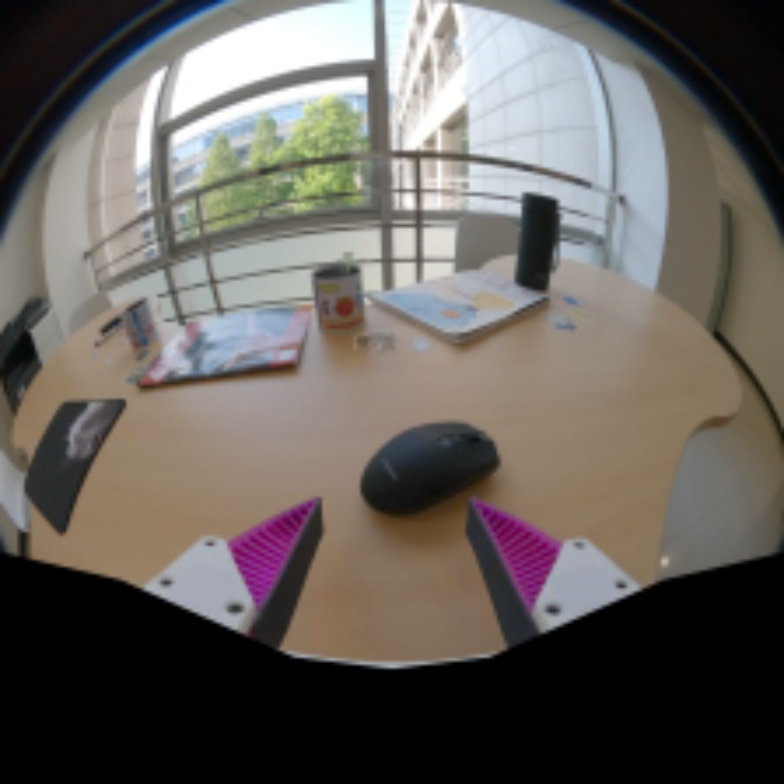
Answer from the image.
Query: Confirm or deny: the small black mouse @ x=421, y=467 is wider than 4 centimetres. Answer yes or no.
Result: Yes
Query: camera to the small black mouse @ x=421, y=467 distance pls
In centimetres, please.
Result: That's 20.8 centimetres.
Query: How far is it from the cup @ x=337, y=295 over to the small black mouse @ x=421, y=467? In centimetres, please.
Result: It comes to 27.8 centimetres.
